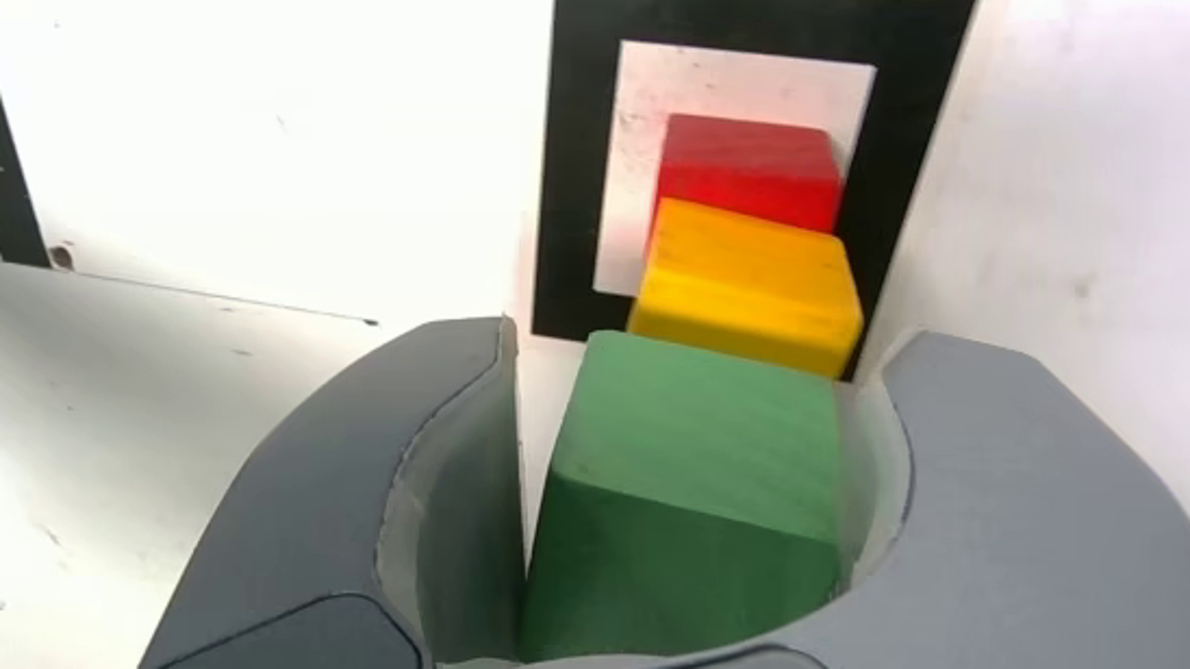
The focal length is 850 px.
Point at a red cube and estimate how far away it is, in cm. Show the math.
Location: (771, 172)
Edge pixels: (662, 161), (841, 182)
Size in the image = √((841 - 662)² + (182 - 161)²) = 180 px
True size ≈ 3.9 cm
Distance from the camera = focal length × true size / size in the image = 850 × 3.9 / 180 = 18.4 cm
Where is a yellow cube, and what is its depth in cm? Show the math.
Location: (739, 283)
Edge pixels: (649, 264), (860, 313)
Size in the image = √((860 - 649)² + (313 - 264)²) = 217 px
True size ≈ 4.0 cm
Distance from the camera = focal length × true size / size in the image = 850 × 4.0 / 217 = 15.7 cm
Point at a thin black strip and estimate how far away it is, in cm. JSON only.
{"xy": [1, 196], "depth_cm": 27.9}
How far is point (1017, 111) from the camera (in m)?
0.20
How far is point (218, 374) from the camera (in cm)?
30.1
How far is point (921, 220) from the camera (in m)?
0.22
